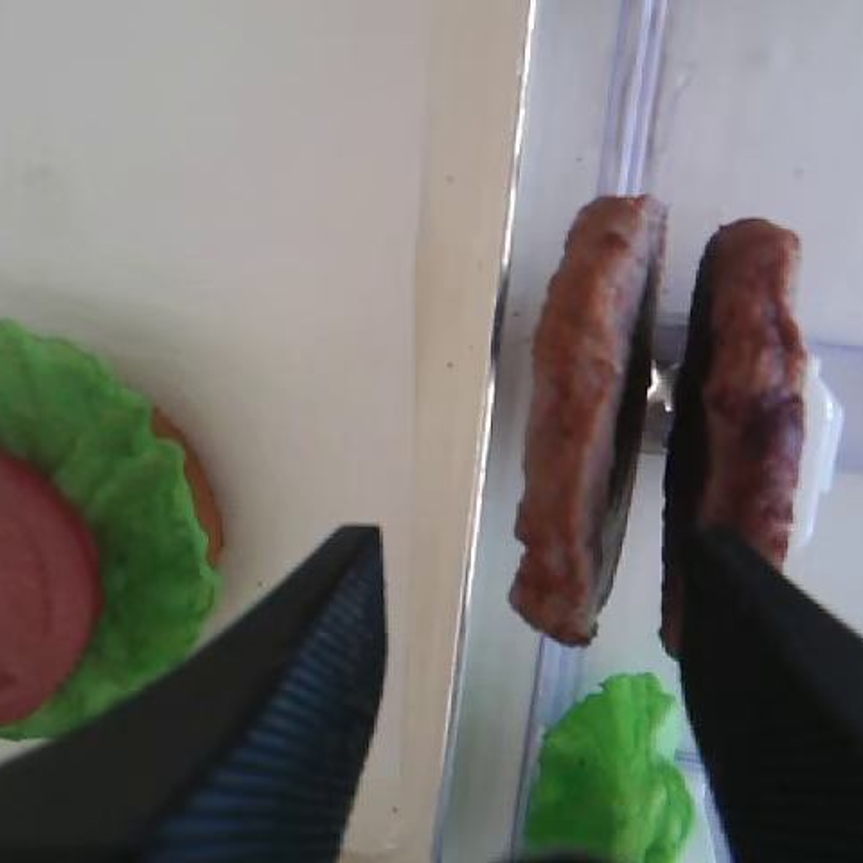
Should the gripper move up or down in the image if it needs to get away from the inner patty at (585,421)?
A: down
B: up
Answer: A: down
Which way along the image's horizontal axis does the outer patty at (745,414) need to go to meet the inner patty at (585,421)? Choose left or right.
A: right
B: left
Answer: B: left
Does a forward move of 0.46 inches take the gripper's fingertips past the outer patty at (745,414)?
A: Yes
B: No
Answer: B: No
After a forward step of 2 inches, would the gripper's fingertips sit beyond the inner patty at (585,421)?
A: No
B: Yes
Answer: B: Yes
